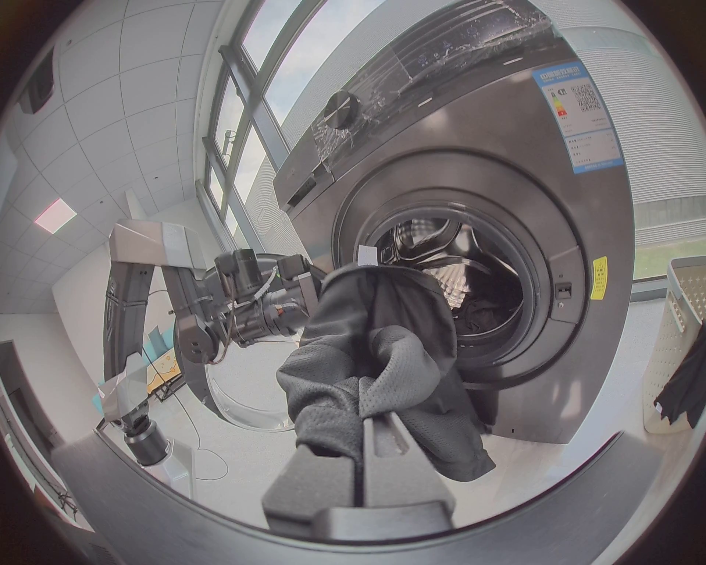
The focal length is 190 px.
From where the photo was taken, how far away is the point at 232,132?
1522 millimetres

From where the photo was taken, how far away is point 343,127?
22.8cm

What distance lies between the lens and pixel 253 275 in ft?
0.768

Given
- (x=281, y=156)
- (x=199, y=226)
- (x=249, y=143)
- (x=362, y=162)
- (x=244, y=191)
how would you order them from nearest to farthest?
(x=362, y=162) < (x=281, y=156) < (x=249, y=143) < (x=244, y=191) < (x=199, y=226)

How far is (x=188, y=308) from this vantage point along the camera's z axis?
0.200m

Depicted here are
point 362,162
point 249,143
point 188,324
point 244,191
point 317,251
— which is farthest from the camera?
point 244,191

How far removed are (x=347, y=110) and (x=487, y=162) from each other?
0.635ft

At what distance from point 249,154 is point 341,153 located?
6.630 ft

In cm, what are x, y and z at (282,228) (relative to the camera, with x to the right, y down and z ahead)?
(-72.7, -54.3, 183.7)

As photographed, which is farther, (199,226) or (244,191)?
(199,226)

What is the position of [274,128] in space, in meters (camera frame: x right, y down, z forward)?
(-0.616, -1.190, 1.162)

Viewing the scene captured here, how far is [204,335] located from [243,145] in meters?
2.199

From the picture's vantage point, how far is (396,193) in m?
0.262

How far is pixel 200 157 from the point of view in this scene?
2.173 meters

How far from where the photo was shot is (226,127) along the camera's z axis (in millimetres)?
1564

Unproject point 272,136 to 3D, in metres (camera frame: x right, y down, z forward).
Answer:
(-0.616, -1.106, 1.159)

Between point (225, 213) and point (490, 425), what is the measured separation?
371.9 centimetres

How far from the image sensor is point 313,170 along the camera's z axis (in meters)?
0.310

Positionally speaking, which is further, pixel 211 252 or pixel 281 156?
pixel 211 252

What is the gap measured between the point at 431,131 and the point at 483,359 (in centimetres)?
37.1

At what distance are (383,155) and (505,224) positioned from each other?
180mm

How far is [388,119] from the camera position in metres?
0.194

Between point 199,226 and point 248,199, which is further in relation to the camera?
point 199,226
